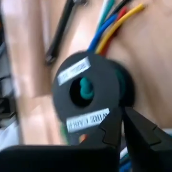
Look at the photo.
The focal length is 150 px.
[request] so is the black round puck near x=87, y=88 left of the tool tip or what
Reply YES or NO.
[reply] YES
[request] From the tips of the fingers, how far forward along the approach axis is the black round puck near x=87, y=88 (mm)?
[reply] 17mm
